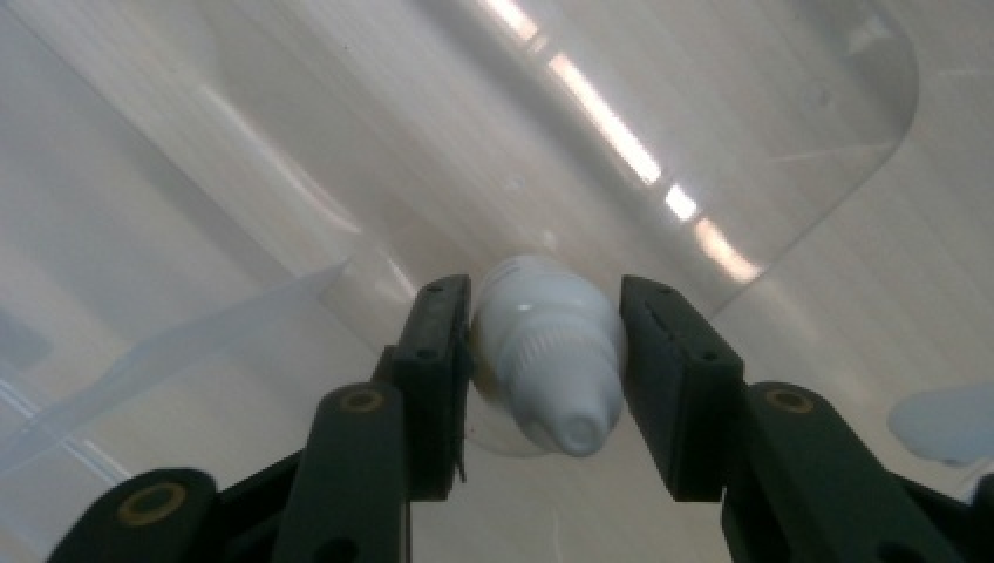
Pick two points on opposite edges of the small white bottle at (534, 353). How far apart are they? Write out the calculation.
Actual span: about 2.6 cm
Endpoints: (474, 348), (621, 362)
Apparent span = sqrt((621 - 474)^2 + (362 - 348)^2) = 148 px
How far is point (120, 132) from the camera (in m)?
0.15
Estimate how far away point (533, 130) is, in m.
0.15
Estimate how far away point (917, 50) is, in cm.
14.6
